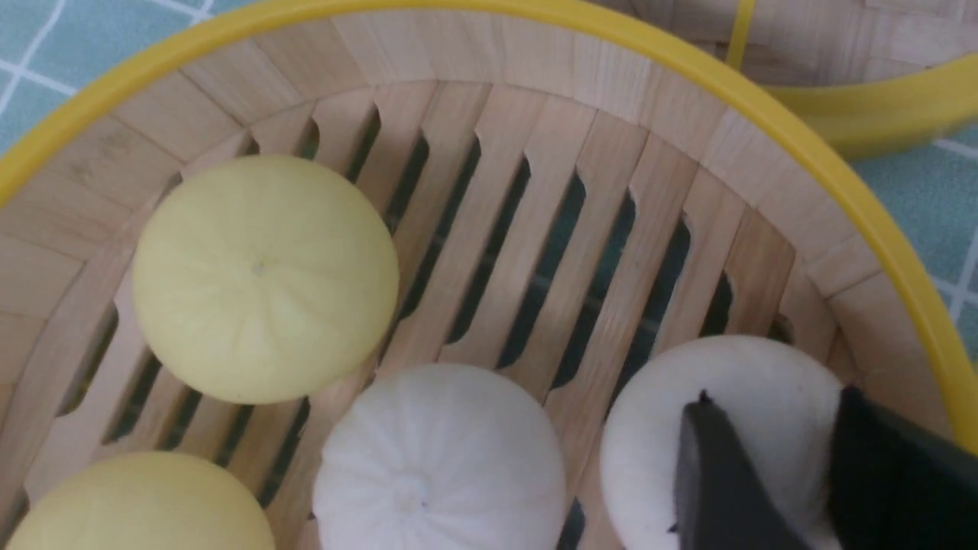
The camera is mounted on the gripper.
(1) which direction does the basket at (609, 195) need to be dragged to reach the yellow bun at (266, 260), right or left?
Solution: left
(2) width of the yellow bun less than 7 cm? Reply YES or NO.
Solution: YES
